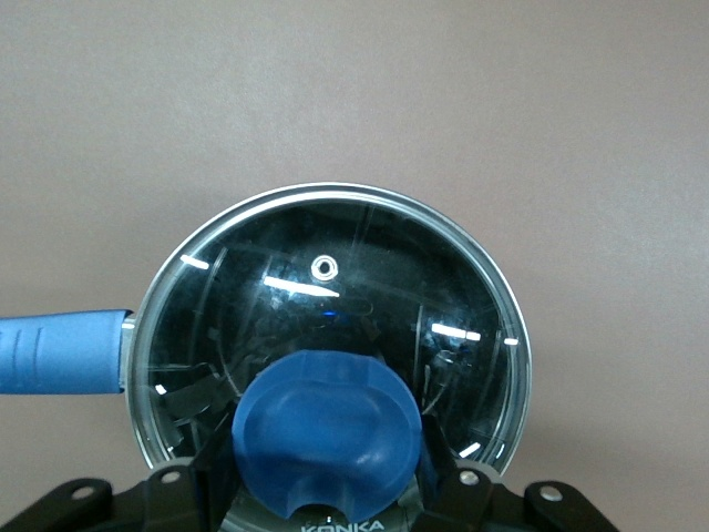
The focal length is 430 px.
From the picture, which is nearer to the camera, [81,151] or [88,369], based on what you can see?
[88,369]

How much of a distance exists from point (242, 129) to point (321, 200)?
0.362 ft

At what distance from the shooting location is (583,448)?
0.288 meters

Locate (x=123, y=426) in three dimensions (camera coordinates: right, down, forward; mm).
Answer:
(-148, 98, 269)

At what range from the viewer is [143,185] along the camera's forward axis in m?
0.253

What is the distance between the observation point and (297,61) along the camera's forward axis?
0.249m

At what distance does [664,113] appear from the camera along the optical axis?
0.863ft

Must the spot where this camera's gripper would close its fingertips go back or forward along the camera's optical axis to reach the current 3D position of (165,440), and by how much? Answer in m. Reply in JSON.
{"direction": "forward", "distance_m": 0.019}

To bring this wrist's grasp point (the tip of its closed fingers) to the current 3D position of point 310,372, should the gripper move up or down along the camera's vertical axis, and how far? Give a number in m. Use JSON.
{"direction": "up", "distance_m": 0.031}

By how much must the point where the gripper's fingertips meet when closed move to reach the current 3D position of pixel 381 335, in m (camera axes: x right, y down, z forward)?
(0.020, -0.035, 0.020)

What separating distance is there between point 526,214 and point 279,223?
16.6 cm

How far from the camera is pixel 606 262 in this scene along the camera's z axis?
0.273 meters

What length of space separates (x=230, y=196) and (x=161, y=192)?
0.136 ft

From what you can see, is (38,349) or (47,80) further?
(47,80)

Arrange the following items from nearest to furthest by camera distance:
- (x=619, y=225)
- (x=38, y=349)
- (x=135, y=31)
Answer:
(x=38, y=349) → (x=135, y=31) → (x=619, y=225)

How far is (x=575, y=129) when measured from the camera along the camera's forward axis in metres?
0.262

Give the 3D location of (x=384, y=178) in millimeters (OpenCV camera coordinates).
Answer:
(16, -55, 260)

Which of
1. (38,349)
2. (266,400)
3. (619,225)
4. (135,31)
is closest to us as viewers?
(266,400)

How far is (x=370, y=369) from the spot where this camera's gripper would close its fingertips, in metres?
0.045

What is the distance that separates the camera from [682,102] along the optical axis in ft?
0.862

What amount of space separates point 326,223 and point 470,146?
0.424 ft

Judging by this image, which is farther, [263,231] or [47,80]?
[47,80]

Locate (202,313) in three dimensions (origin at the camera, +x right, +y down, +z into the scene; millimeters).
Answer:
(-65, 18, 180)

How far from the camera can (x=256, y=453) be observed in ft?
0.428

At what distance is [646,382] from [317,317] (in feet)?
0.790

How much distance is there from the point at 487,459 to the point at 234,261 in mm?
137

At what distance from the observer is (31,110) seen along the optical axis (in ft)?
0.804
